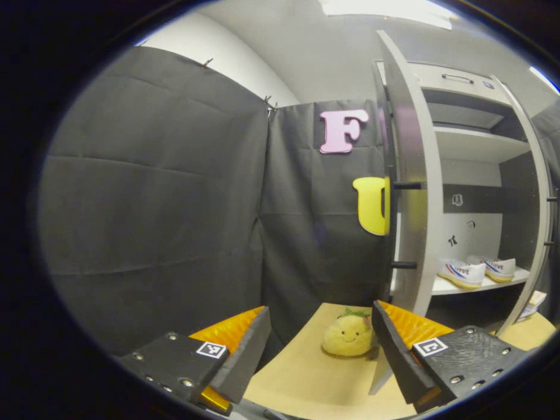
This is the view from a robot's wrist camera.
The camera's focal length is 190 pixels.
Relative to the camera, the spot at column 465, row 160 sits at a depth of 47 cm.
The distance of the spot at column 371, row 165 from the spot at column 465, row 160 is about 54 cm.
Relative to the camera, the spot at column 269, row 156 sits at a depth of 121 cm.
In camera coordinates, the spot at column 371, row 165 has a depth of 95 cm.
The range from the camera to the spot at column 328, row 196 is 104 cm.
